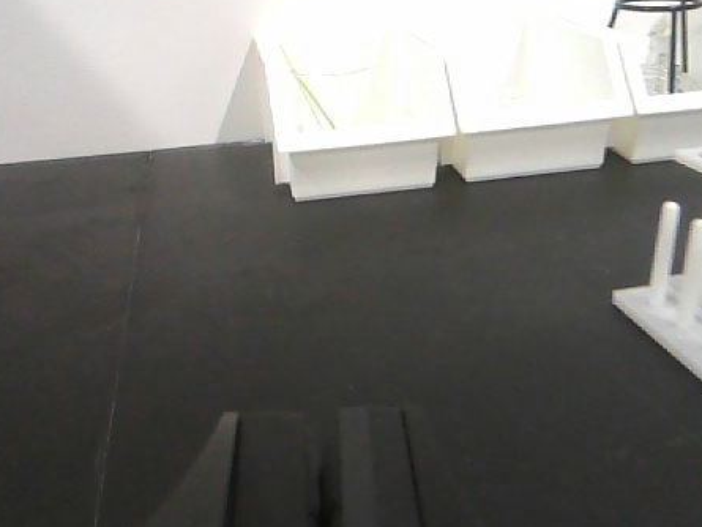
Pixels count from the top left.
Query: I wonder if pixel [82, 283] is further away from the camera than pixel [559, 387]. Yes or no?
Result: yes
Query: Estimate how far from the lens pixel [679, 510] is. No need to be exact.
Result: Roughly 35 centimeters.
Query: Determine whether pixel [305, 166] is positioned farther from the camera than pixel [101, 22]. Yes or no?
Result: no
